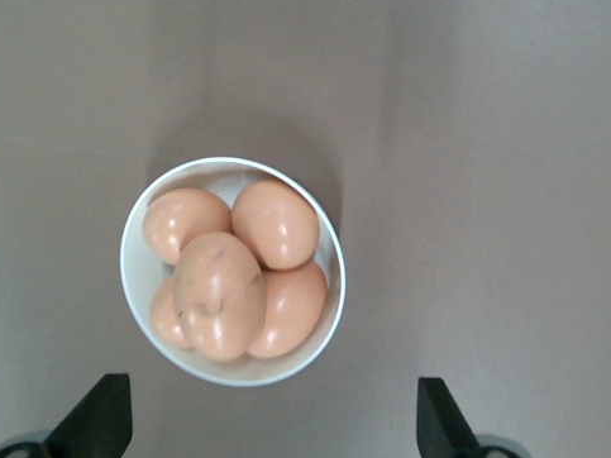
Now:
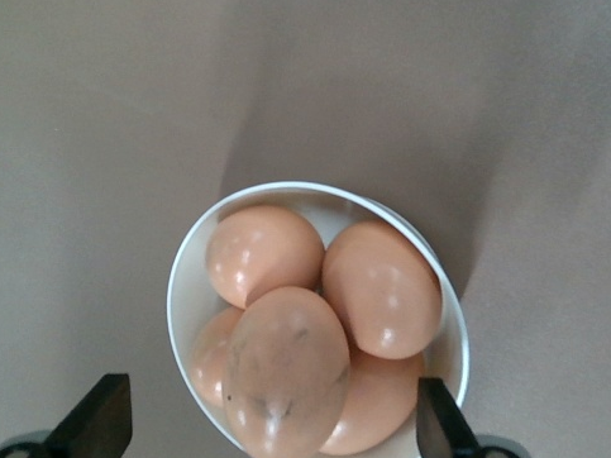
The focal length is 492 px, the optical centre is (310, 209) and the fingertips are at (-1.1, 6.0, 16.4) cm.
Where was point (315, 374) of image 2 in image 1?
[235, 278]
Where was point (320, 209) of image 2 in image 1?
[222, 183]
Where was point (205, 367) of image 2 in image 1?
[164, 317]
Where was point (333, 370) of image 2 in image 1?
[248, 274]
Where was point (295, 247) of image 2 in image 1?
[207, 210]
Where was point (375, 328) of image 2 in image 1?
[274, 248]
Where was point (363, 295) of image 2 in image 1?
[262, 228]
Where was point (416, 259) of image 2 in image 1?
[295, 196]
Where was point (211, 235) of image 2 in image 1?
[144, 216]
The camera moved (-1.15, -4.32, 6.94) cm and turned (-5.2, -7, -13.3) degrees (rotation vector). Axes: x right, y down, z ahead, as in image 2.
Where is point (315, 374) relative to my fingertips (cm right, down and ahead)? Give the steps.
In image 1: (235, 278)
Lens distortion: small
Corrected for the turn = (235, 278) rotated by (5.2, 7, 13.3) degrees = (287, 221)
Disparity in y = 221 - 374 = -153 px
Pixels from centre = 221 - 209 = 12 px
Depth = (focal length · move down - pixels from centre · move ahead) / disparity = (492 · (-4.32) - 12 · 6.94) / (-153) = (-2125.44 - 83.28) / (-153) = -2208.72 / (-153) = 14.4 cm
Right of the camera = (x - centre x) · depth / focal length = (315 - 310) · 14.4 / 492 = 0.1 cm
Down from the camera = (y - centre y) · depth / focal length = (374 - 209) · 14.4 / 492 = 4.8 cm
Offset = (right, down, depth) - fingertips = (0.1, 4.8, 14.4) - (-1.1, 6.0, 16.4) = (1.2, -1.2, -2.0) cm
Between the fingers? maybe
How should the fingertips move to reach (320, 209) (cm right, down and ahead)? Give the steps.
In image 1: (222, 183)
Lens distortion: small
Corrected for the turn = (222, 183) rotated by (5.2, 7, 13.3) degrees = (295, 126)
Disparity in y = 126 - 209 = -83 px
Pixels from centre = 126 - 209 = -83 px
Depth = (focal length · move down - pixels from centre · move ahead) / disparity = (492 · (-4.32) - (-83) · 6.94) / (-83) = (-2125.44 - (-576.02)) / (-83) = -1549.42 / (-83) = 18.7 cm
Right of the camera = (x - centre x) · depth / focal length = (320 - 310) · 18.7 / 492 = 0.4 cm
Down from the camera = (y - centre y) · depth / focal length = (209 - 209) · 18.7 / 492 = 0.0 cm
Offset = (right, down, depth) - fingertips = (0.4, 0.0, 18.7) - (-1.1, 6.0, 16.4) = (1.5, -6.0, 2.3) cm
Between the fingers? no
